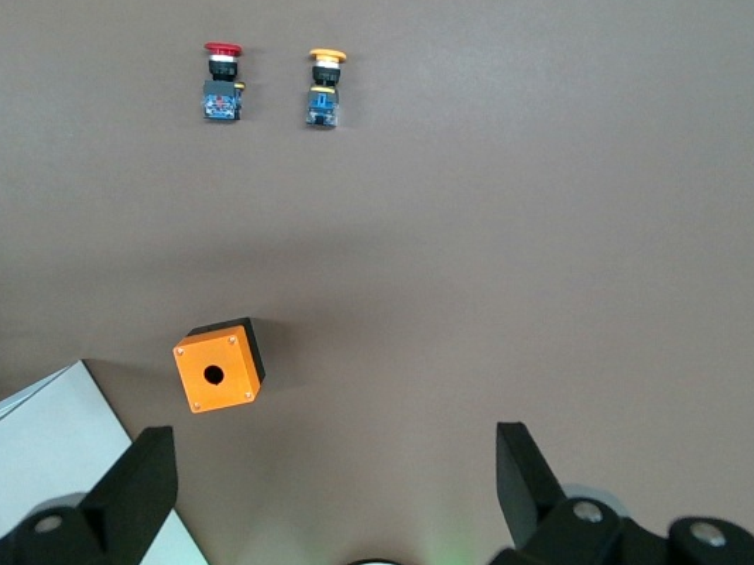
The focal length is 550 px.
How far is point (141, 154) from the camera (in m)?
0.61
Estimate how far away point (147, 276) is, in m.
0.64
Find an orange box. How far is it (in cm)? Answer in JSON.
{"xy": [219, 360], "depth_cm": 58.7}
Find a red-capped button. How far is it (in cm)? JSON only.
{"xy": [219, 48], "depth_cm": 56.3}
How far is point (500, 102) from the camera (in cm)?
59.7
